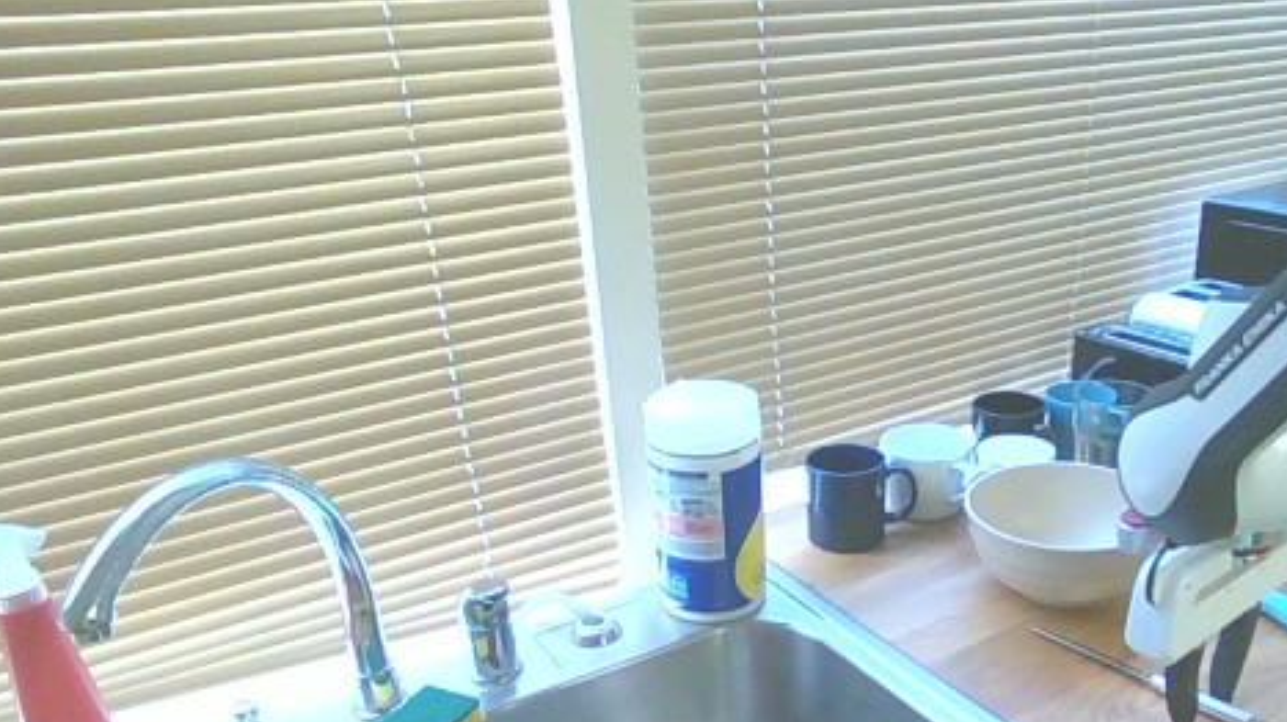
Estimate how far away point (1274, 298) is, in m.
0.555
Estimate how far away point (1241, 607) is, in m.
0.818
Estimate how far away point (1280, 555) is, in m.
0.835
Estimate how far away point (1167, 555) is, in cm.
74.9
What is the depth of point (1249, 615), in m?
0.850
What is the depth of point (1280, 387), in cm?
55.5
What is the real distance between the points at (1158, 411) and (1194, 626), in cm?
21.1
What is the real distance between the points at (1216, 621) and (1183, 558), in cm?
7.2
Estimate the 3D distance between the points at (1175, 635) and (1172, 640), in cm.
0.4
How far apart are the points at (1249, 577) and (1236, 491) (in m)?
0.222
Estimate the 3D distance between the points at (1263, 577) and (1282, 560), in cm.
2.8
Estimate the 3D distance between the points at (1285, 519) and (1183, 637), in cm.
15.4
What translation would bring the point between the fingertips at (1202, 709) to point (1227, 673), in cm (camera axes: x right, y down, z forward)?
2.4, -2.7, 0.8
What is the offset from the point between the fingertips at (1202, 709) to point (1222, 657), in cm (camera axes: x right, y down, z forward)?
1.9, -4.1, 0.7
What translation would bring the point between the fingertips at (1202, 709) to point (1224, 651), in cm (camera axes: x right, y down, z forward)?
1.9, -4.6, 0.4
